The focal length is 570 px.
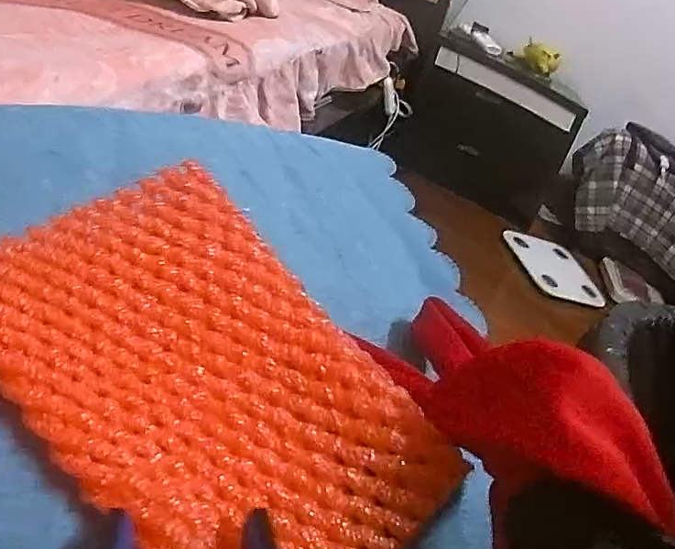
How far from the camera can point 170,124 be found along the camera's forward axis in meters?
0.319

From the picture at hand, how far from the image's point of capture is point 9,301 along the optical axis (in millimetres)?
138

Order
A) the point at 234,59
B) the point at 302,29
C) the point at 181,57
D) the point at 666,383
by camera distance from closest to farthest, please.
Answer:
1. the point at 666,383
2. the point at 181,57
3. the point at 234,59
4. the point at 302,29

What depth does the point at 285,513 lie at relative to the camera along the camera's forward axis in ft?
0.408

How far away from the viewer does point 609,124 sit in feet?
6.129

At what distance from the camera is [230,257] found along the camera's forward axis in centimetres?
16.1

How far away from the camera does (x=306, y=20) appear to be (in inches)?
46.21

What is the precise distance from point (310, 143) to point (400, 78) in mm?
1445

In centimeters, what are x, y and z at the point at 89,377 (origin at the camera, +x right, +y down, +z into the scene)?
(-6.2, 2.5, 13.1)

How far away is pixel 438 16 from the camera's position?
6.097 ft

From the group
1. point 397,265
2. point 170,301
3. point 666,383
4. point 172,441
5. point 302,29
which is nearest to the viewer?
point 172,441

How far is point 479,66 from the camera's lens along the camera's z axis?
1.624m

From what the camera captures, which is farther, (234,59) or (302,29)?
(302,29)

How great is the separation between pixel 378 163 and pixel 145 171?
0.546 ft

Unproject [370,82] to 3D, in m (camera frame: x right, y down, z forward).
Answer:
(0.109, -0.511, 1.454)

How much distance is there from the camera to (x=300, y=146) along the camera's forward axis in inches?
13.74

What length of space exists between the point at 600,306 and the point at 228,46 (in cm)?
128.2

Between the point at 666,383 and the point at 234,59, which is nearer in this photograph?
the point at 666,383

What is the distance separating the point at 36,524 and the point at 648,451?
0.486 ft

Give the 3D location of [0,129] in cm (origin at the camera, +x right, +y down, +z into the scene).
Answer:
(-17.5, -8.8, 26.2)

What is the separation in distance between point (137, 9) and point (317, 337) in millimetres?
877

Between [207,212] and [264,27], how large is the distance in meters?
0.921
